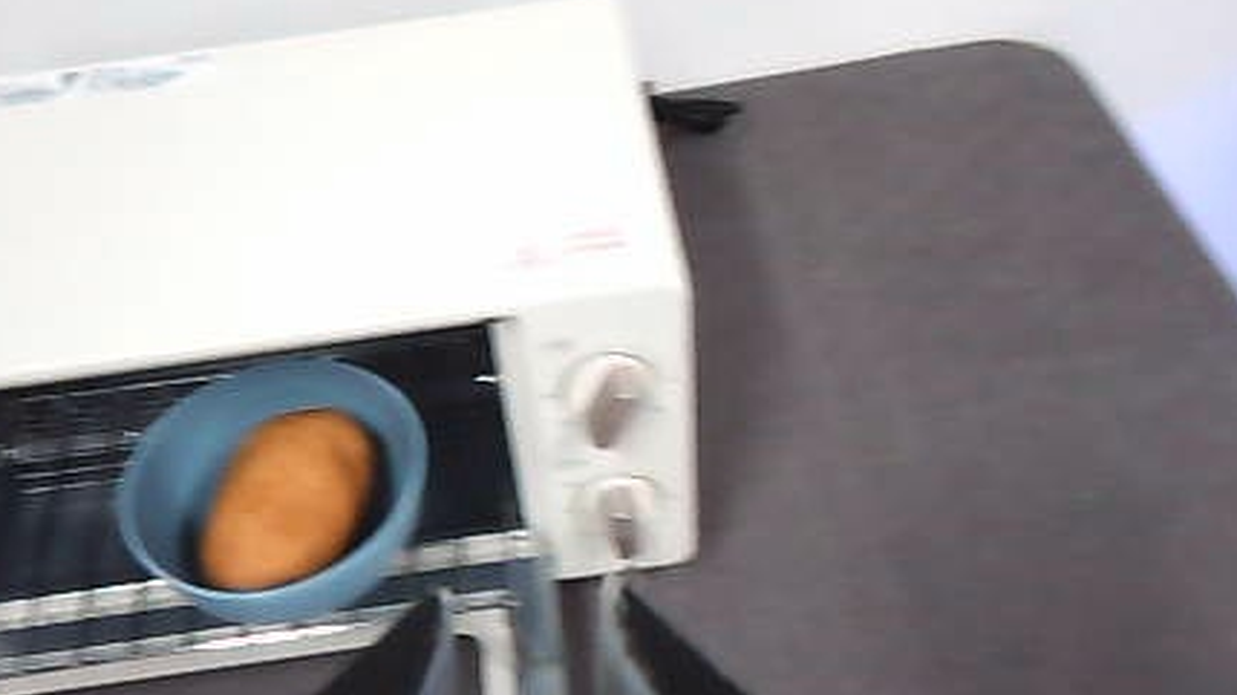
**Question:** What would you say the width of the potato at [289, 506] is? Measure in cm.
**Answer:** Approximately 5.9 cm.

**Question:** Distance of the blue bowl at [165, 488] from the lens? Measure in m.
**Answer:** Approximately 0.547 m.

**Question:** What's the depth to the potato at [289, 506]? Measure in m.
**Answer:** Approximately 0.514 m.

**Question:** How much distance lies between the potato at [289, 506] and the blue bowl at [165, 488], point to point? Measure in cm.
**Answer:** Approximately 6.7 cm.

